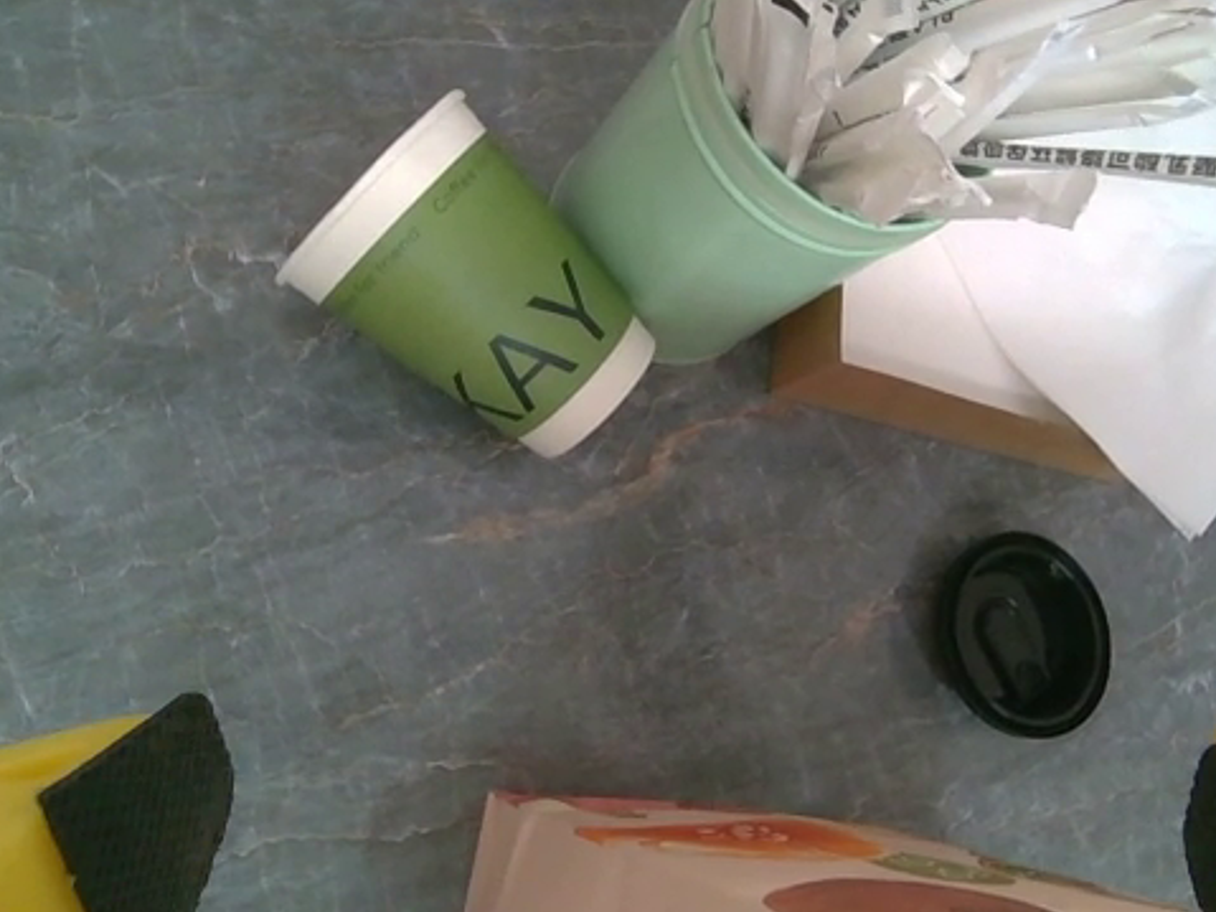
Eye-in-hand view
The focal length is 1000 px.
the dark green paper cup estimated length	0.112 meters.
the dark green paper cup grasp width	0.071 meters.
